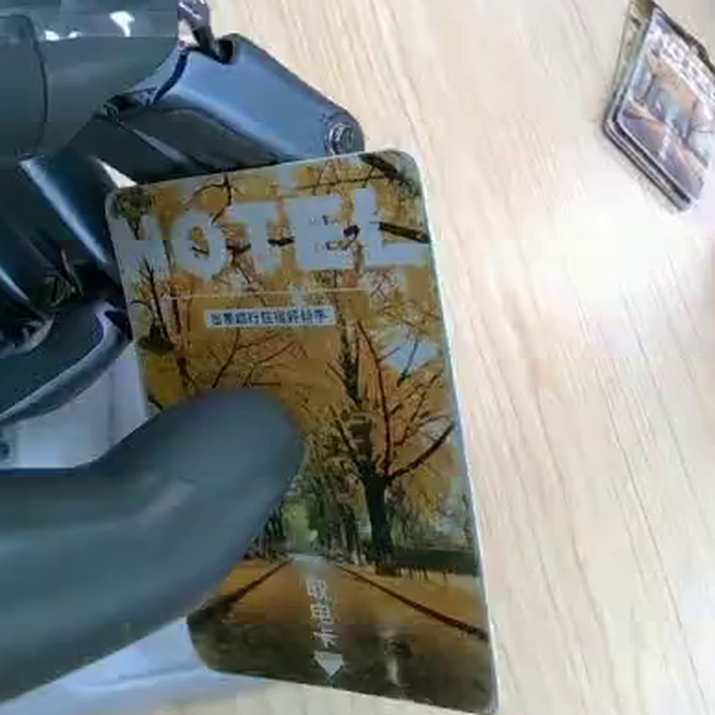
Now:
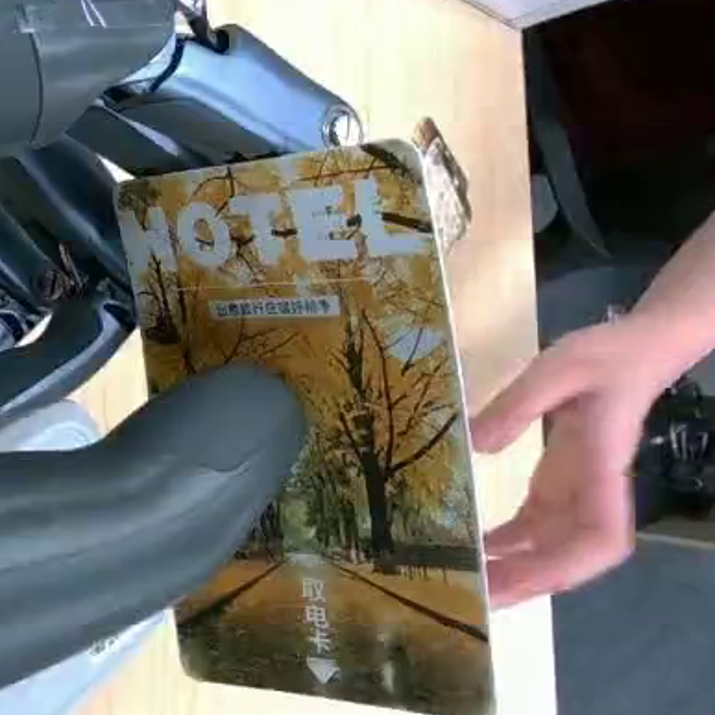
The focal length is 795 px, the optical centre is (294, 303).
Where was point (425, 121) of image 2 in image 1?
out of view
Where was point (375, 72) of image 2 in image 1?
out of view
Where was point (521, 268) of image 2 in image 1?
out of view
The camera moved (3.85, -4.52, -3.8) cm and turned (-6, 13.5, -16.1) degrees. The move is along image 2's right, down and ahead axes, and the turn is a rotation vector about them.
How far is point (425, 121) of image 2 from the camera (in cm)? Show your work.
In image 1: out of view, so can't triangulate
Depth ≈ 40.4 cm
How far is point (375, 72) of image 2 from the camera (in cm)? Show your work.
In image 1: out of view, so can't triangulate
Depth ≈ 37.8 cm
